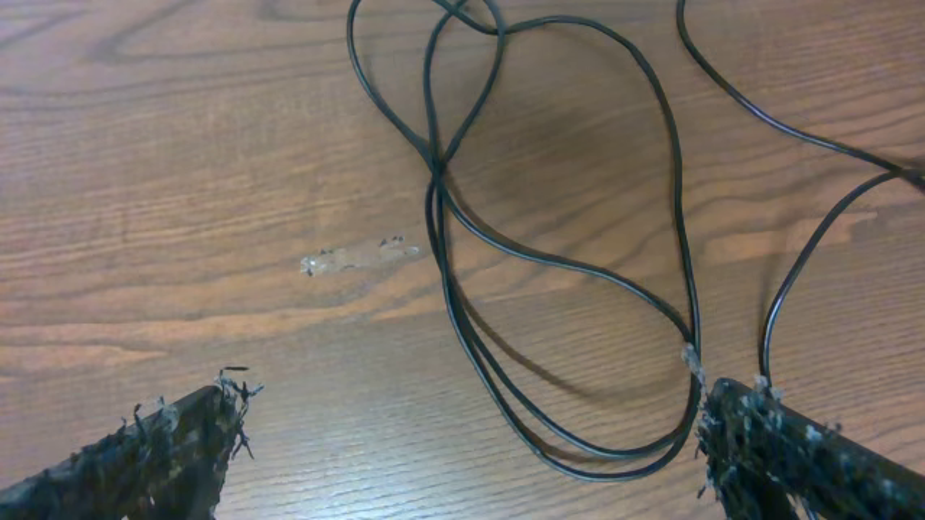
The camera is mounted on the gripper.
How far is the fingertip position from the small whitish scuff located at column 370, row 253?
Approximately 23.9 cm.
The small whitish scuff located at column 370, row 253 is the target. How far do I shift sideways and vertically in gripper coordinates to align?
Left by 6.1 cm, down by 6.0 cm.
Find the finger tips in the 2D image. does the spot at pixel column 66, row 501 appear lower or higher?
Lower.
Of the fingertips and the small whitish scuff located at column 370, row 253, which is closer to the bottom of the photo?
The fingertips.
